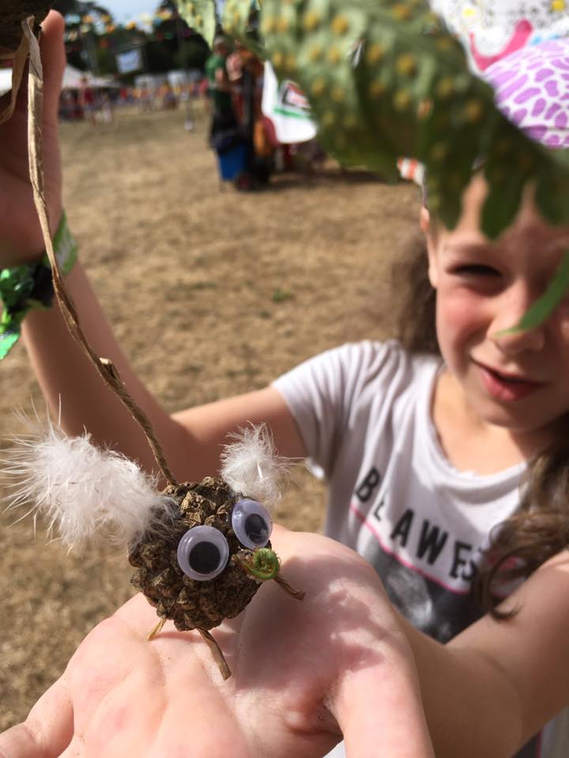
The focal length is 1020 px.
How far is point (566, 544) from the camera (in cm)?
38.2
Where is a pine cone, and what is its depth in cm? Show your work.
Pixel: (170, 573)
Opposite edges: (189, 628), (206, 477)
Size in the image = sqrt((206 - 189)**2 + (628 - 477)**2) = 152 px
True size ~ 4.0 cm
Depth = focal length * true size / size in the image = 1020 * 4.0 / 152 = 26.8 cm
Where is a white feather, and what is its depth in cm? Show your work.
Pixel: (254, 465)
Opposite edges: (239, 429), (272, 504)
Size in the image = sqrt((272 - 239)**2 + (504 - 429)**2) = 82 px
True size ~ 2.4 cm
Depth = focal length * true size / size in the image = 1020 * 2.4 / 82 = 29.9 cm
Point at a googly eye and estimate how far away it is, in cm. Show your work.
Pixel: (202, 553)
Opposite edges: (197, 580), (209, 527)
Size in the image = sqrt((209 - 197)**2 + (580 - 527)**2) = 54 px
True size ~ 1.4 cm
Depth = focal length * true size / size in the image = 1020 * 1.4 / 54 = 26.4 cm
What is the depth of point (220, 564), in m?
0.265
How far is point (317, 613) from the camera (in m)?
0.280
